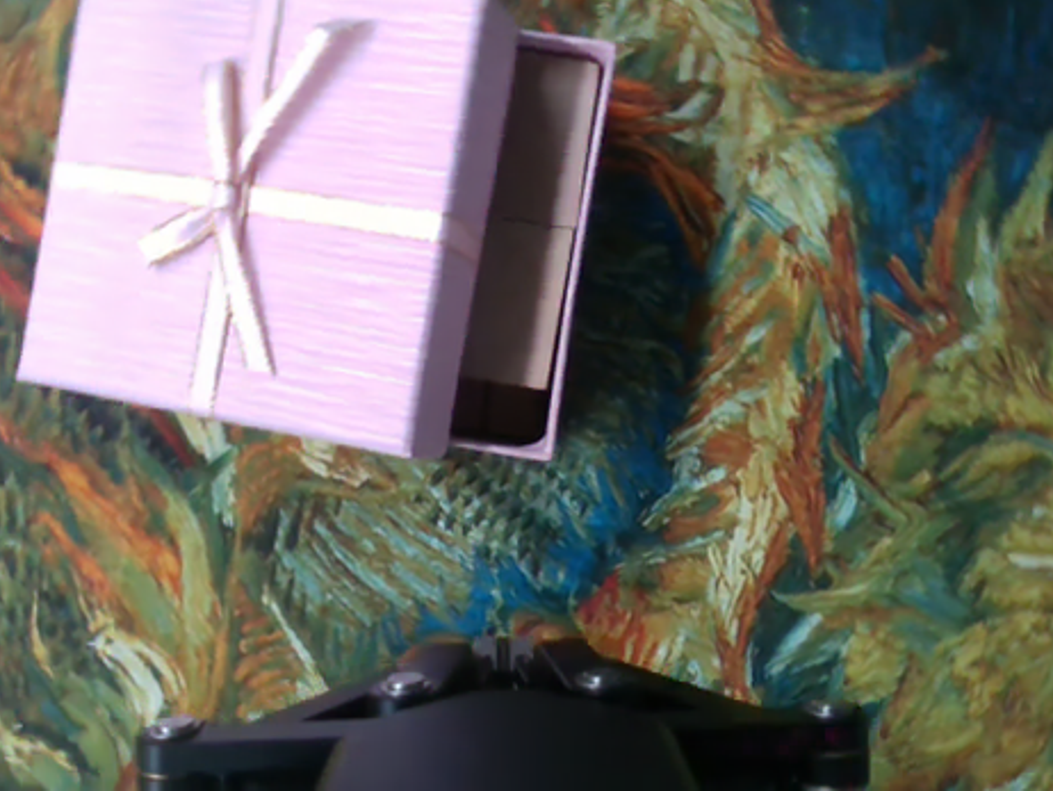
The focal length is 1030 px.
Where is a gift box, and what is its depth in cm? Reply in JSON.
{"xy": [550, 242], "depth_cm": 36.2}
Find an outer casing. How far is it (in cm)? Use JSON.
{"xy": [263, 210], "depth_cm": 34.1}
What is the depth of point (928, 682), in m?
0.428
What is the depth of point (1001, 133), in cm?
42.9
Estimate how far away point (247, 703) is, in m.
0.428
